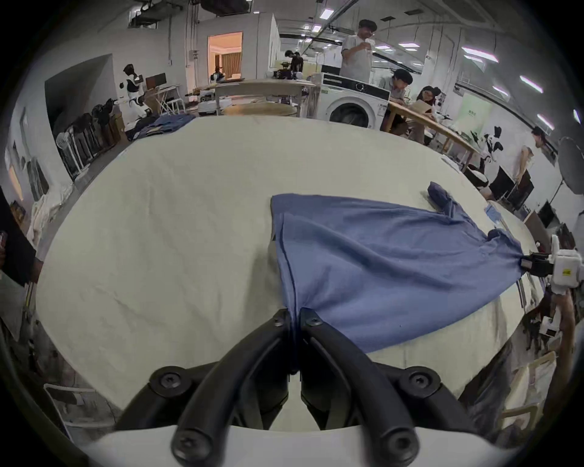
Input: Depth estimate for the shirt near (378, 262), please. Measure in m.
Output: 0.204 m
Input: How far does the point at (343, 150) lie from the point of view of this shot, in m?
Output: 0.528 m
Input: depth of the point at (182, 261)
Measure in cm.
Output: 22.7 cm
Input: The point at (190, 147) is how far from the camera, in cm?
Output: 46.1 cm
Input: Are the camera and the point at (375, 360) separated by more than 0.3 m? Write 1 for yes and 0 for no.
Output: 0
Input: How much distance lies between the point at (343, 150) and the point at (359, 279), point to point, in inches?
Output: 19.1 in
